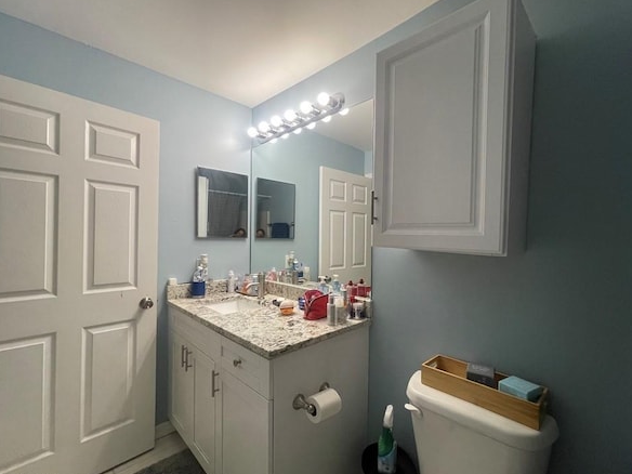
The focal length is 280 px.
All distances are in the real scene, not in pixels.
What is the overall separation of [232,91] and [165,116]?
491 mm

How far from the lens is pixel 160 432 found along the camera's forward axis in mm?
1753

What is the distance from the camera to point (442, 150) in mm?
915

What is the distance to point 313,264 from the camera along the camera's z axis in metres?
1.76

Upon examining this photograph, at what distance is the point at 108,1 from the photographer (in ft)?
4.14

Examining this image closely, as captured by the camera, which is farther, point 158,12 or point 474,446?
point 158,12

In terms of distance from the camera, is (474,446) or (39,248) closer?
(474,446)

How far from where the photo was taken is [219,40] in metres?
1.49

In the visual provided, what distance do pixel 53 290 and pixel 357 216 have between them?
1.54 m

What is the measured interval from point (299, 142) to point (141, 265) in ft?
4.07

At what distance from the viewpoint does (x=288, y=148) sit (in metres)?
1.97

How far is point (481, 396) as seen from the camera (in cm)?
90

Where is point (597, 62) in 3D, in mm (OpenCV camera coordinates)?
(878, -544, 861)

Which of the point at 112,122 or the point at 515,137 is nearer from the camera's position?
the point at 515,137

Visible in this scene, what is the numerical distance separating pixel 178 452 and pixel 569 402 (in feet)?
6.39

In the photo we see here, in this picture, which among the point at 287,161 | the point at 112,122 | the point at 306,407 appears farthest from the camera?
the point at 287,161

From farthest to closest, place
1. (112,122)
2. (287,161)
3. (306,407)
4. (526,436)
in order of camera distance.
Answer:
(287,161)
(112,122)
(306,407)
(526,436)

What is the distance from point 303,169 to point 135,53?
1.15m

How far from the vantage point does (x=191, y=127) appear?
1910mm

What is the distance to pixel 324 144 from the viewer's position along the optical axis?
172cm

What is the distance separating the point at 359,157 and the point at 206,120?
1201 millimetres

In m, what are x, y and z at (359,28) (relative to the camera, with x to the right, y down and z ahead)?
(0.22, -1.04, 1.38)

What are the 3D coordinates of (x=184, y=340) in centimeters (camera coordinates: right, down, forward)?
(-75, 59, 159)
